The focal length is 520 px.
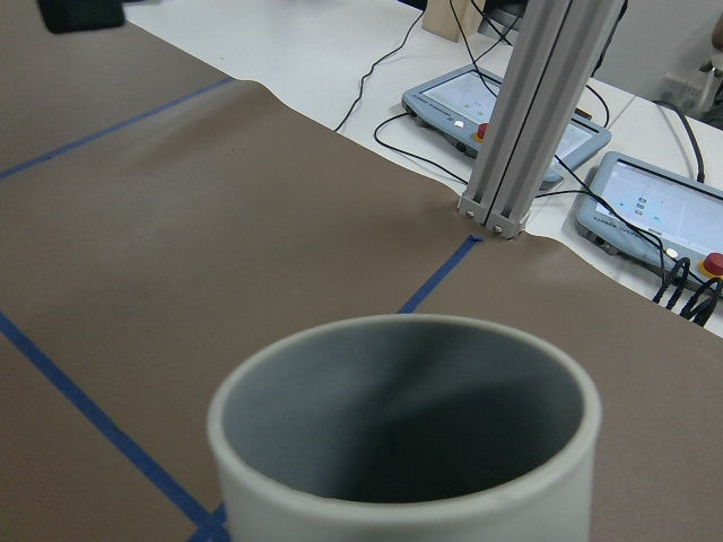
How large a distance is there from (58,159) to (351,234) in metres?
0.318

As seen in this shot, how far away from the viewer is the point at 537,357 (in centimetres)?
13.4

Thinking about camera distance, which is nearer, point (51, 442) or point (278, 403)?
point (278, 403)

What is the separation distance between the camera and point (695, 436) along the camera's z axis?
15.99 inches

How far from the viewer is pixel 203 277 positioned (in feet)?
1.503

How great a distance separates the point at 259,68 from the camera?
0.947 metres

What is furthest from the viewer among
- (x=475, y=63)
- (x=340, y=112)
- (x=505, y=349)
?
(x=475, y=63)

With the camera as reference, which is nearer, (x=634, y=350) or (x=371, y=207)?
(x=634, y=350)

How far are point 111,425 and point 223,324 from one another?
10.9 cm

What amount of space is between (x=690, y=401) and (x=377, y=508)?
1.432ft

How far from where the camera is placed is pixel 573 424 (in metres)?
0.121

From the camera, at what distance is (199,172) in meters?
0.557

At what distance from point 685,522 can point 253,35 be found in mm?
1031

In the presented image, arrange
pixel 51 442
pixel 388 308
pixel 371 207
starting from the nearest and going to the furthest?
pixel 51 442 < pixel 388 308 < pixel 371 207

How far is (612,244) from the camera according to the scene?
26.92 inches

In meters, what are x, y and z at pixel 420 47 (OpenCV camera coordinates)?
(0.120, -0.460, 1.085)

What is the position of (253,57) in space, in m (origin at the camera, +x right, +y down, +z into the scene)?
(-0.204, -0.396, 0.975)

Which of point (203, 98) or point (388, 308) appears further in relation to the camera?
point (203, 98)

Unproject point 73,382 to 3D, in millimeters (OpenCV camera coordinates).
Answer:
(-208, 81, 376)

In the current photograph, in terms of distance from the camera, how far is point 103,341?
402mm

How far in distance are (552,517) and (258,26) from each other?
1141 mm

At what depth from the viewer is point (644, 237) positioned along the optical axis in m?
0.679

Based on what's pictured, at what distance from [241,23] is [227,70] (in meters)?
0.202
